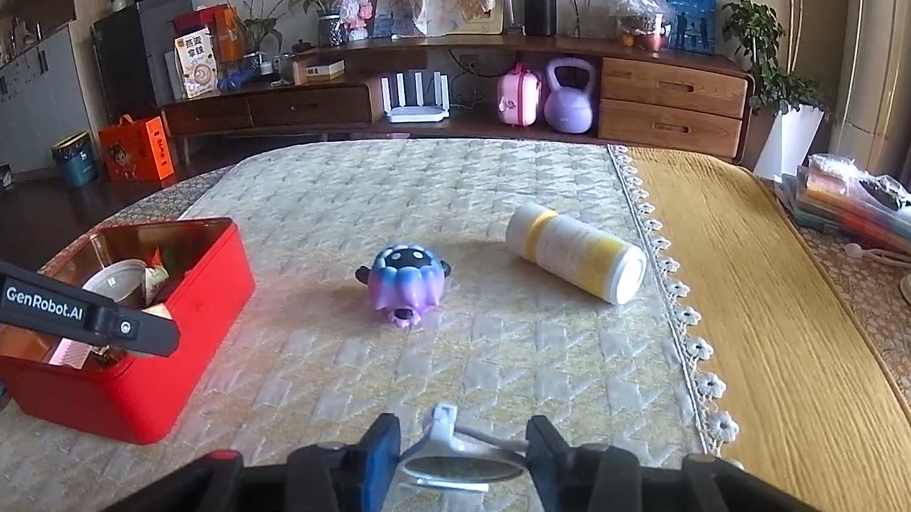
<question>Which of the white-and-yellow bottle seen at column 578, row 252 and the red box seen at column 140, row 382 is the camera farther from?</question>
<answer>The white-and-yellow bottle</answer>
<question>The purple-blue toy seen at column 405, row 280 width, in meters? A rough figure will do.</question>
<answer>0.05 m</answer>
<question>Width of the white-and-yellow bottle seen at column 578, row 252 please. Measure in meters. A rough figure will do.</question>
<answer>0.04 m</answer>
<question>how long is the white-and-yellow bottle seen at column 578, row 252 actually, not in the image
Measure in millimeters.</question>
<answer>112 mm</answer>
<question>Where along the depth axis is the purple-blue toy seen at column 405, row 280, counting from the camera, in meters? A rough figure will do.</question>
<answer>0.31 m</answer>
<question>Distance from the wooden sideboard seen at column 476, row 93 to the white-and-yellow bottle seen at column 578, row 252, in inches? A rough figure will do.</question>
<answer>69 in</answer>
